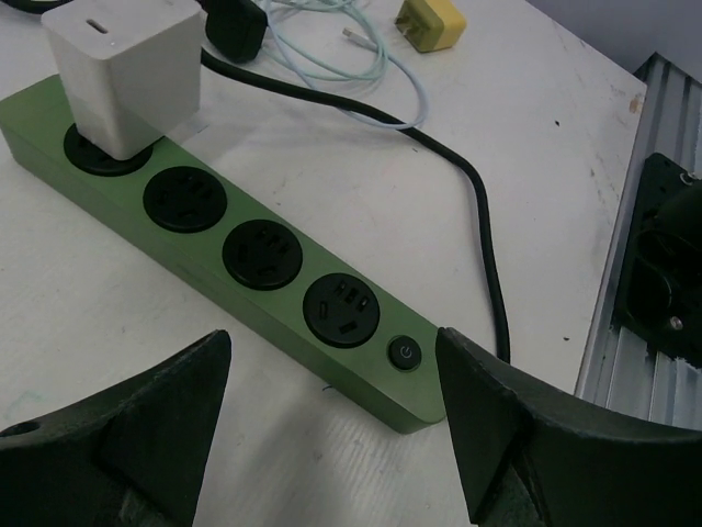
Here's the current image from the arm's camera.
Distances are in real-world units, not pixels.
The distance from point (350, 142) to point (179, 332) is 16.5 cm.
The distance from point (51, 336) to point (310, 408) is 11.8 cm.
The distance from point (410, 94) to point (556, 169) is 13.4 cm.
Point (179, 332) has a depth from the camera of 20.0 cm.
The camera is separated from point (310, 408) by 20.3 cm.
